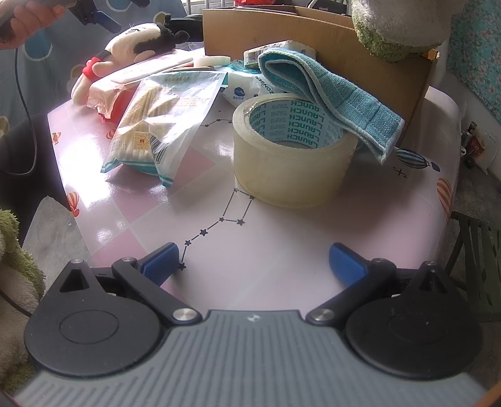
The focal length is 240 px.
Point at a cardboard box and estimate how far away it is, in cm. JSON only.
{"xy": [234, 31], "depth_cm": 32.5}
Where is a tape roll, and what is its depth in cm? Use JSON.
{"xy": [301, 175], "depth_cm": 16.9}
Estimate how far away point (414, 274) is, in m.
0.075
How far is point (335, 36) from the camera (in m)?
0.225
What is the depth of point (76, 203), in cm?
19.2
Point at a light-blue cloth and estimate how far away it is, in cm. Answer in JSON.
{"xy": [355, 110], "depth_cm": 17.7}
